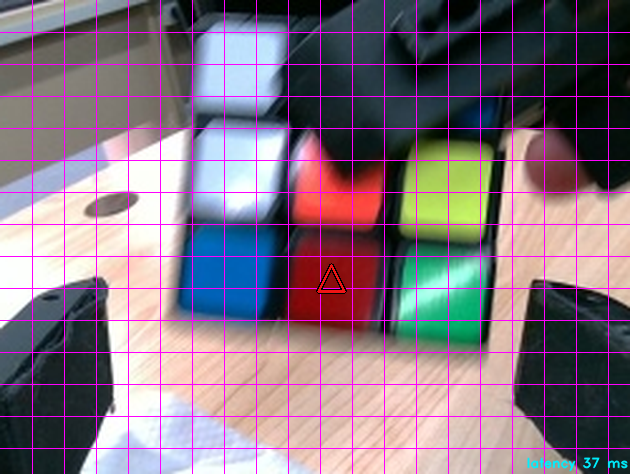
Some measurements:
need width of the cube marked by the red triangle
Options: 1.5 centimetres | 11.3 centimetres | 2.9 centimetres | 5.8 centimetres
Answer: 1.5 centimetres
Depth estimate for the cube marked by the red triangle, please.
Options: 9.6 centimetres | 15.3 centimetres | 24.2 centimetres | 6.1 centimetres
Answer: 9.6 centimetres
